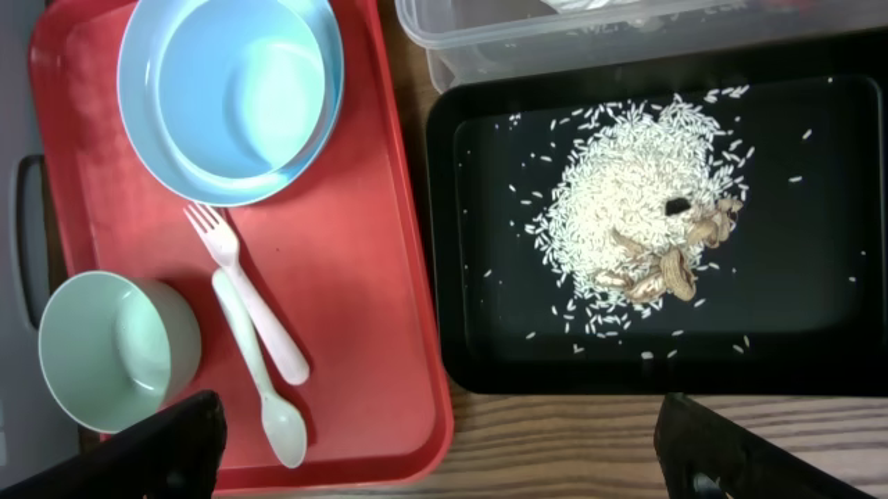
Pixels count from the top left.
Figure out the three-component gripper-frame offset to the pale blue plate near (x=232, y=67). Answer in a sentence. The fingertips will meet the pale blue plate after a gripper-frame move of 0.157 m to the left, 0.056 m up and 0.286 m forward.
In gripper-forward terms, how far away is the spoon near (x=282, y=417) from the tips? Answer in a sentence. Measured along the approach axis, the fingertips are short of the spoon by 0.179 m.
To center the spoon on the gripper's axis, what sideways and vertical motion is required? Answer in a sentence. The sideways and vertical offset from the gripper's axis to the spoon is 0.118 m to the left and 0.183 m down.
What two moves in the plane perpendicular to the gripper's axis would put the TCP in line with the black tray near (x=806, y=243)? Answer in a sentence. The alignment correction needed for the black tray near (x=806, y=243) in the gripper's own frame is 0.215 m to the right and 0.035 m down.
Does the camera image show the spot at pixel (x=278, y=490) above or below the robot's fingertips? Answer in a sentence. The spot at pixel (x=278, y=490) appears below the robot's fingertips in the camera image.
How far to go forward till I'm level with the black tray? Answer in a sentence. Moving straight along its axis, the tool tip reaches the level of the black tray after 0.170 m.
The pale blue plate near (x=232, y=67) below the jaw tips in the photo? No.
